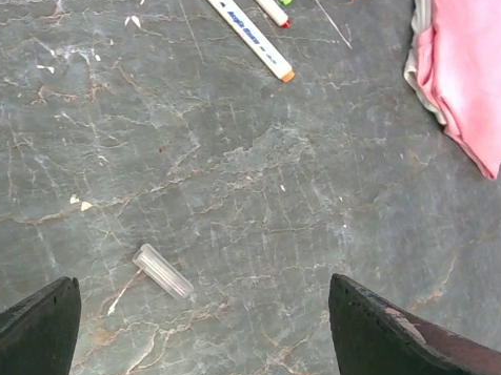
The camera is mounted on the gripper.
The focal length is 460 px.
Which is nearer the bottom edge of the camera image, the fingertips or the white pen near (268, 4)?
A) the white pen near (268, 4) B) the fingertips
B
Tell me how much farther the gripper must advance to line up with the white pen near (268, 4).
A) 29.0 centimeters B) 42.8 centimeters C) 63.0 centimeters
A
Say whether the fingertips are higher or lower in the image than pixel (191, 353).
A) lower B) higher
B
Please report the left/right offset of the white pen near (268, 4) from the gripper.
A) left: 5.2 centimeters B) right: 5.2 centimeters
B
